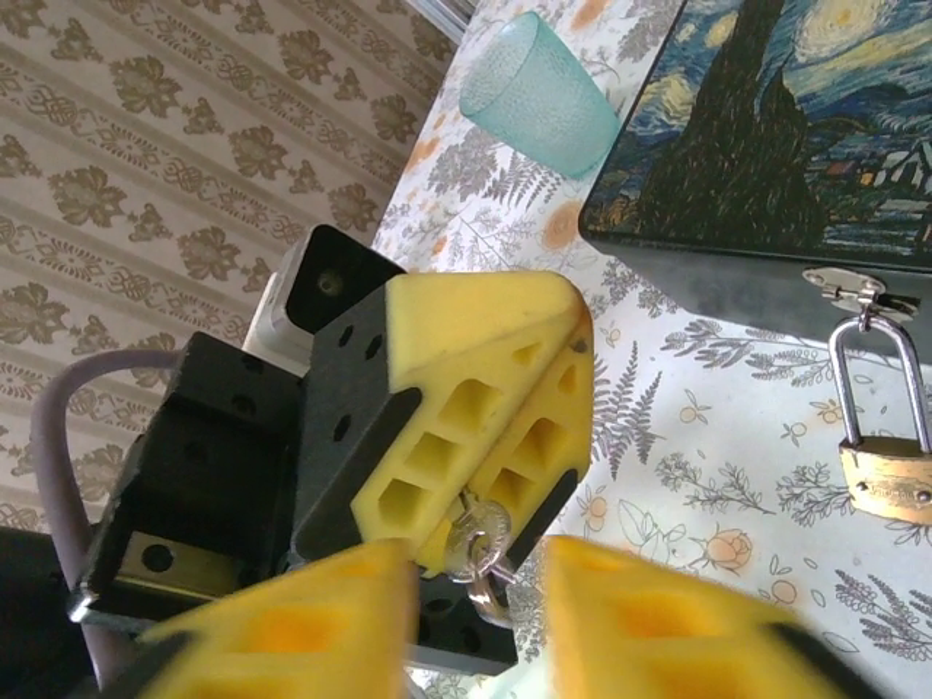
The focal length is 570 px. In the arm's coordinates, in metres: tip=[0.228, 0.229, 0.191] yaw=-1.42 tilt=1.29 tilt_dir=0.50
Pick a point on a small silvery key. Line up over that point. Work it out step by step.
Small silvery key: at (478, 561)
Where the gripper would land: (888, 681)
Error right in the image ≈ -0.018 m
Error up in the image ≈ 0.010 m
Image right, in the arm's axes = (cos(yaw), sin(yaw)) = (cos(-1.42), sin(-1.42)) = (0.150, -0.989)
Image up, in the arm's axes = (-sin(yaw), cos(yaw)) = (0.989, 0.150)
Move = error right × image right + error up × image up = -0.018 × (0.150, -0.989) + 0.010 × (0.989, 0.150) = (0.007, 0.019) m
New position = tip + move = (0.228, 0.229) + (0.007, 0.019) = (0.235, 0.248) m
Length of the move = √(0.007² + 0.019²) = 0.02025 m
Lined up to begin with (within 0.02 m)? 0.02025 ≥ 0.02, so no
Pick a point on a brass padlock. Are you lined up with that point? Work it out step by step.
Brass padlock: at (889, 474)
Where the gripper would land: (888, 681)
Error right in the image ≈ 0.032 m
Error up in the image ≈ 0.054 m
Image right, in the arm's axes = (cos(yaw), sin(yaw)) = (cos(-1.42), sin(-1.42)) = (0.150, -0.989)
Image up, in the arm's axes = (-sin(yaw), cos(yaw)) = (0.989, 0.150)
Move = error right × image right + error up × image up = 0.032 × (0.150, -0.989) + 0.054 × (0.989, 0.150) = (0.058, -0.024) m
New position = tip + move = (0.228, 0.229) + (0.058, -0.024) = (0.286, 0.205) m
Length of the move = √(0.058² + (-0.024)²) = 0.063 m
Lined up (within 0.02 m)? 0.063 ≥ 0.02, so no
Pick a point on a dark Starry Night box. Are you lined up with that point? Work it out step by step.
Dark Starry Night box: at (757, 131)
Where the gripper would land: (888, 681)
Error right in the image ≈ 0.058 m (measured in the arm's xy plane; from this camera angle, the point appears left of the landing spot)
Error up in the image ≈ 0.155 m
Image right, in the arm's axes = (cos(yaw), sin(yaw)) = (cos(-1.42), sin(-1.42)) = (0.150, -0.989)
Image up, in the arm's axes = (-sin(yaw), cos(yaw)) = (0.989, 0.150)
Move = error right × image right + error up × image up = 0.058 × (0.150, -0.989) + 0.155 × (0.989, 0.150) = (0.162, -0.034) m
New position = tip + move = (0.228, 0.229) + (0.162, -0.034) = (0.390, 0.195) m
Length of the move = √(0.162² + (-0.034)²) = 0.166 m
Lined up (within 0.02 m)? 0.166 ≥ 0.02, so no
